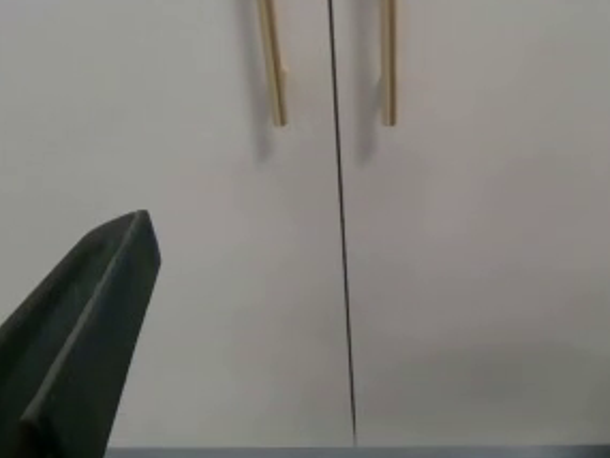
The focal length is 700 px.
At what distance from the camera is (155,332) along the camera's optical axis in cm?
68.1

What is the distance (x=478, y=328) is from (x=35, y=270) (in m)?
0.41

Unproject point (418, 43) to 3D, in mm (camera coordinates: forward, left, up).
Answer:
(487, -79, 129)

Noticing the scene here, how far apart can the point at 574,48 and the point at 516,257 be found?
197mm

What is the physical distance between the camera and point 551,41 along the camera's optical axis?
1.578ft

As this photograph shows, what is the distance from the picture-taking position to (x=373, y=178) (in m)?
0.56

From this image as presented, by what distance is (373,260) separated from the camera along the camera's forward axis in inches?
24.16

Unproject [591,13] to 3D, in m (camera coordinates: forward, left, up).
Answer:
(0.468, -0.196, 0.147)

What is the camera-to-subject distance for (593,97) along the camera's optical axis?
1.663 ft

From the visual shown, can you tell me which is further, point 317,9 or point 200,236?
point 200,236

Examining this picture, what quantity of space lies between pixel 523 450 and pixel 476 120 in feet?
1.68

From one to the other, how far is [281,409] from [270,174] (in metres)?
0.31

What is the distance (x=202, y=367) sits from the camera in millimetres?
714

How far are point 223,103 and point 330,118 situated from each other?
0.259 feet

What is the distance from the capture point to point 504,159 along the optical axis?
544 millimetres

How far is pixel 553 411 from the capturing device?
2.441 ft

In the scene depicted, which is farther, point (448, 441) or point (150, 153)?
point (448, 441)

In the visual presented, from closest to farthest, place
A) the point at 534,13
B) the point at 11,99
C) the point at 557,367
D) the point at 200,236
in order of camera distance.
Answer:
the point at 534,13
the point at 11,99
the point at 200,236
the point at 557,367

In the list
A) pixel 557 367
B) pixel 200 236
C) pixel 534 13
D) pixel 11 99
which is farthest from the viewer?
pixel 557 367

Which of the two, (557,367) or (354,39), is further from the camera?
(557,367)

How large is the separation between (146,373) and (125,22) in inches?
14.55

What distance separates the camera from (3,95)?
1.740 feet

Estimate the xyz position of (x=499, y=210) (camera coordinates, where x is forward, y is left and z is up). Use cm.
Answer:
(57.6, -16.3, 1.6)
